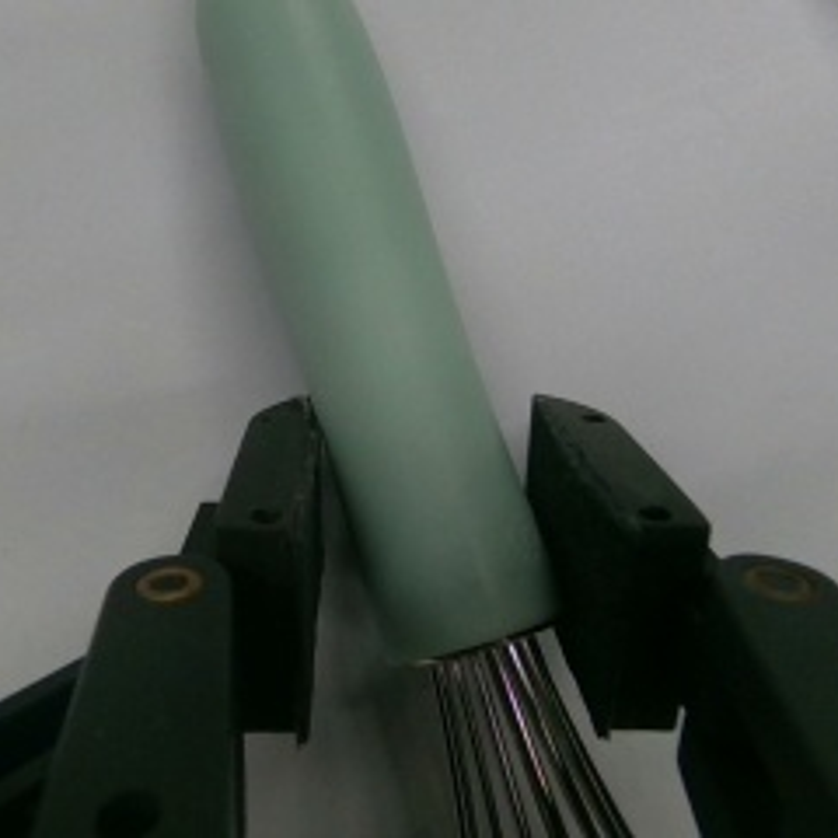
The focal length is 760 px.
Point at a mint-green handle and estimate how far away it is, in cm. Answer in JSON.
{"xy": [312, 134], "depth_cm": 8.6}
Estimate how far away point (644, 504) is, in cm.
7.0
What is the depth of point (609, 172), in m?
0.122
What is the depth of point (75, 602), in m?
0.106
